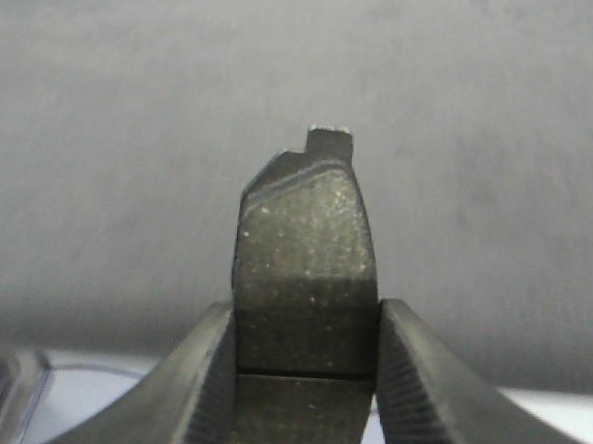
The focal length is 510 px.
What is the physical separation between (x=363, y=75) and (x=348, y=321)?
42.2 cm

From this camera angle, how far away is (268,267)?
0.400 feet

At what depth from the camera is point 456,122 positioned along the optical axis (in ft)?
1.49

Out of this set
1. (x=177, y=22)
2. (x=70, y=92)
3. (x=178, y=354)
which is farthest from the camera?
(x=177, y=22)

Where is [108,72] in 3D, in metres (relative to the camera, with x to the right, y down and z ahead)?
(-0.197, -0.157, 0.541)

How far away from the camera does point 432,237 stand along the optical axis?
1.264ft

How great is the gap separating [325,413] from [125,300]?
295 millimetres

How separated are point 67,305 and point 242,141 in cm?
19.6

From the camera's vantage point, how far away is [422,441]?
84 millimetres

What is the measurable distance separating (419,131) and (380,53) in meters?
0.12

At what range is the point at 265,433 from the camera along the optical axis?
12.3cm

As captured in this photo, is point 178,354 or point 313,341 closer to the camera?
point 178,354

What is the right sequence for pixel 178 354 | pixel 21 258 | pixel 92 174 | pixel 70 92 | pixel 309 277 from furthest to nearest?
1. pixel 70 92
2. pixel 92 174
3. pixel 21 258
4. pixel 309 277
5. pixel 178 354

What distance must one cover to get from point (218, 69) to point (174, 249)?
22.2cm

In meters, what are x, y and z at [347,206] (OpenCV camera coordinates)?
(0.013, -0.004, 0.127)

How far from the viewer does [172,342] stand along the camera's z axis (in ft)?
1.20

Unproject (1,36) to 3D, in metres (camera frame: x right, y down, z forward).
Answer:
(-0.345, -0.217, 0.605)

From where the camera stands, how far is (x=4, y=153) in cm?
47.9

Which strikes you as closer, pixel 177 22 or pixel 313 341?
pixel 313 341

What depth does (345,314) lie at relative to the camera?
122 mm

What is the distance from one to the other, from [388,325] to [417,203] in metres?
0.30

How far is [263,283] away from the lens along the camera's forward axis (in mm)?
121

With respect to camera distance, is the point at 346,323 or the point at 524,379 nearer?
the point at 346,323
